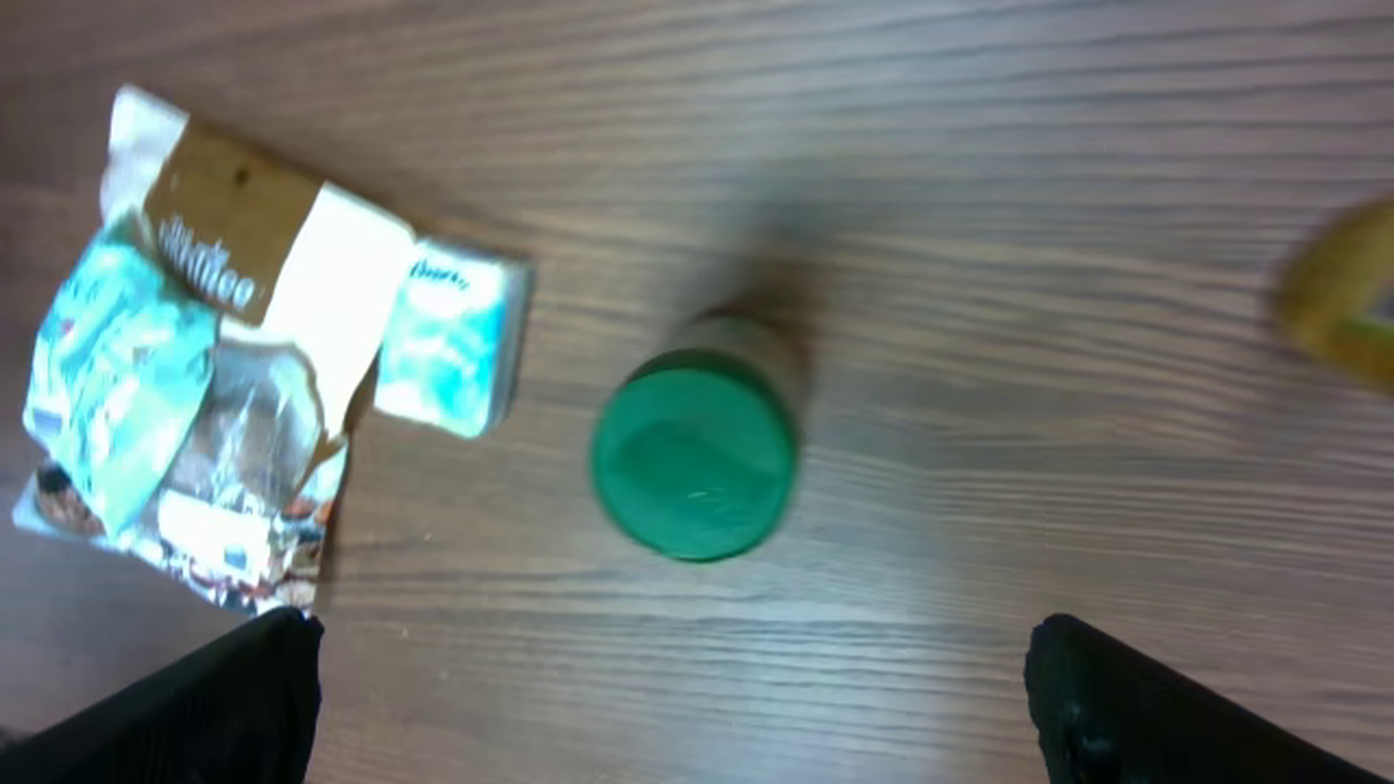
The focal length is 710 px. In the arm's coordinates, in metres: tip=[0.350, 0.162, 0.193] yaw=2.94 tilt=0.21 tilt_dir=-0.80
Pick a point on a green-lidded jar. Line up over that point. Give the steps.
Green-lidded jar: pixel (693, 449)
Spot straight below the gripper: (770, 368)
Offset right in the picture: about -0.021 m
Offset up in the picture: about -0.023 m
Picture right, in the arm's axes = (cos(yaw), sin(yaw)) = (cos(2.94), sin(2.94)) = (-0.980, 0.200)
Picture up, in the arm's axes = (-sin(yaw), cos(yaw)) = (-0.200, -0.980)
Move = offset right * picture right + offset up * picture up = -0.021 * (-0.980, 0.200) + (-0.023) * (-0.200, -0.980) = (0.025, 0.018) m
New position = tip + move = (0.350, 0.162) + (0.025, 0.018) = (0.375, 0.180) m
Distance to move = sqrt(0.025^2 + 0.018^2) = 0.031 m
Already lined up (within 0.02 m)? 0.031 >= 0.02, so no
